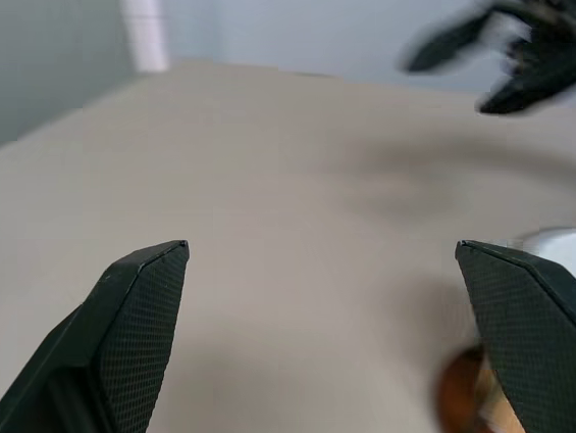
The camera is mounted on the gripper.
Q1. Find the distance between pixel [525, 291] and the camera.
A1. about 0.076 m

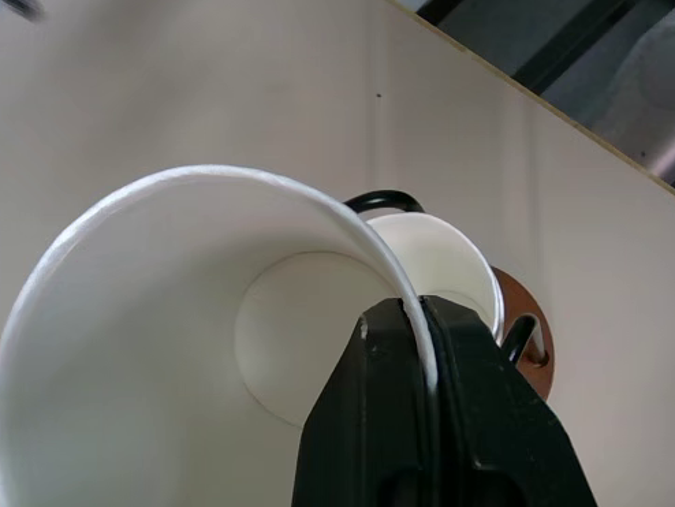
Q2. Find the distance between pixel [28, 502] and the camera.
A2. about 0.081 m

